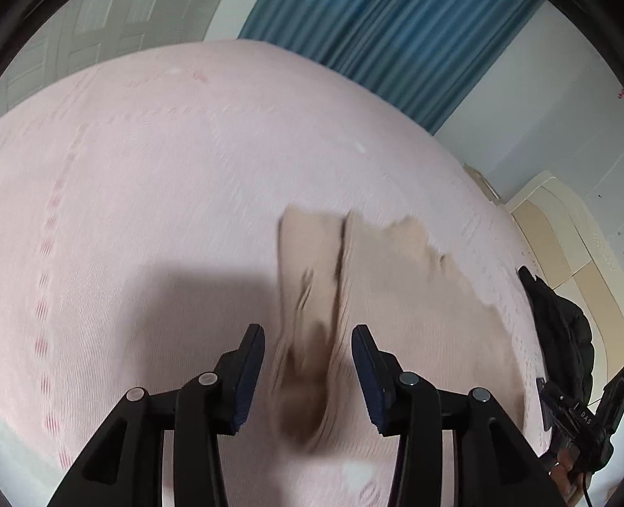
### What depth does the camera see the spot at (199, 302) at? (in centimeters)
16.5 centimetres.

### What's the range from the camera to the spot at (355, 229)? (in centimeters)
28.5 centimetres.

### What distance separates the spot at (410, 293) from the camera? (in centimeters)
26.8 centimetres.

